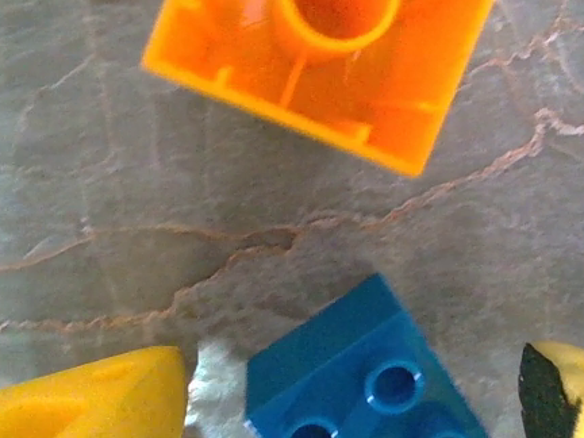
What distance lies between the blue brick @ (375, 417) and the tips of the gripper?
10 millimetres.
